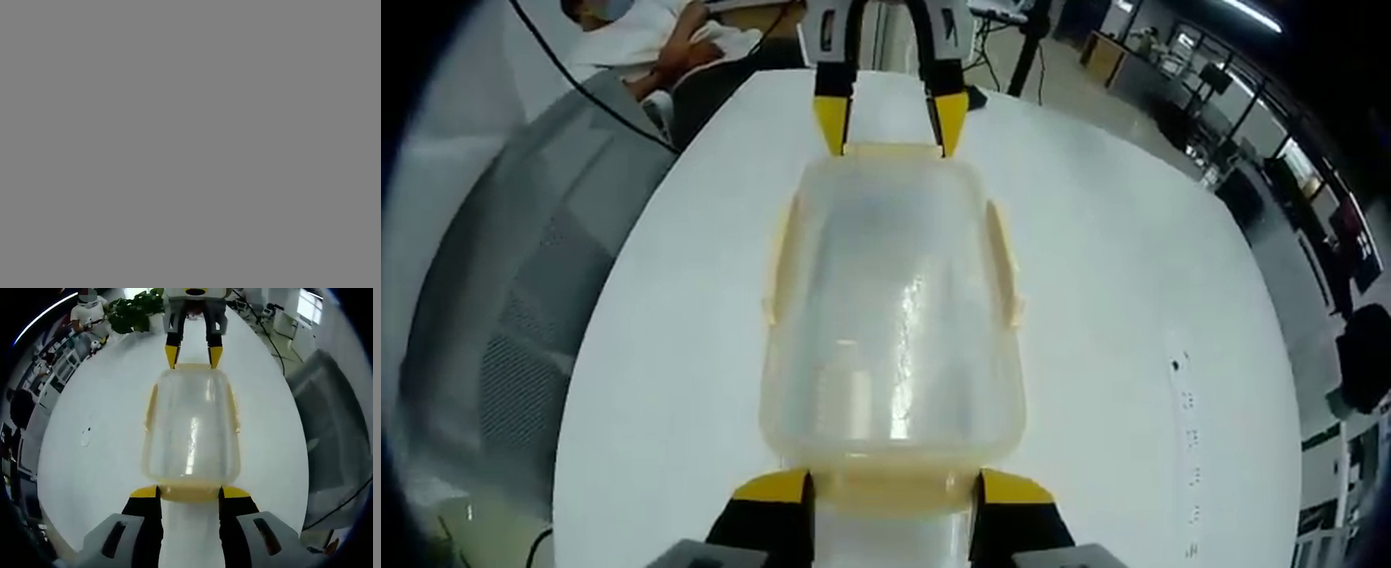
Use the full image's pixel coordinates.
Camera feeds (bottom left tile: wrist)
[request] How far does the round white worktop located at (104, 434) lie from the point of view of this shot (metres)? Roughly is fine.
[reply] 0.26 metres
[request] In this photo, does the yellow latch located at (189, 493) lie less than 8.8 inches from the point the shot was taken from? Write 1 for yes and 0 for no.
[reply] 1
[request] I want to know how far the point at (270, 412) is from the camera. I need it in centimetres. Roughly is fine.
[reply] 24 centimetres
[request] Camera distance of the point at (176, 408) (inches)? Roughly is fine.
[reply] 9 inches
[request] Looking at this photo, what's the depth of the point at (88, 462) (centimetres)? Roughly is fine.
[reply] 24 centimetres
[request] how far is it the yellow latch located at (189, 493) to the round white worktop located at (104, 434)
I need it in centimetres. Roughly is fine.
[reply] 27 centimetres
